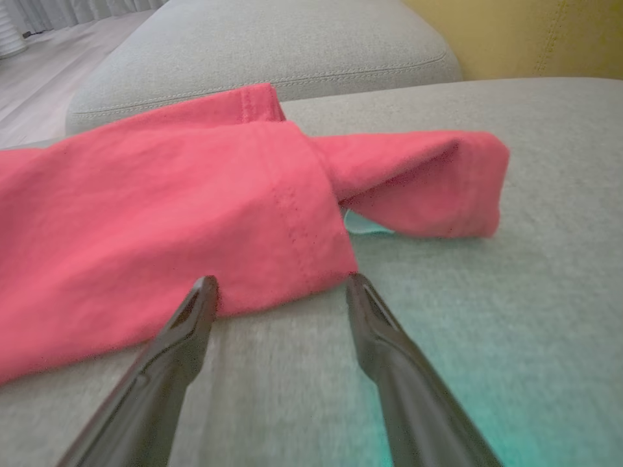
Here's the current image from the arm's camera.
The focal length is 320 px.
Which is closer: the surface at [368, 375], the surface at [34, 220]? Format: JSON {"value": "surface at [368, 375]"}
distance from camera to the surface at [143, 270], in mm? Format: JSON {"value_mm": 101}
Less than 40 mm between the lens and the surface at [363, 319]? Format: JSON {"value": false}
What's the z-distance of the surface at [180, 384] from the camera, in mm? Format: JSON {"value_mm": 71}
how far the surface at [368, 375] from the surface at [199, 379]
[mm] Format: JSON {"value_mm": 50}
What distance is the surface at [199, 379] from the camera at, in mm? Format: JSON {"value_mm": 91}
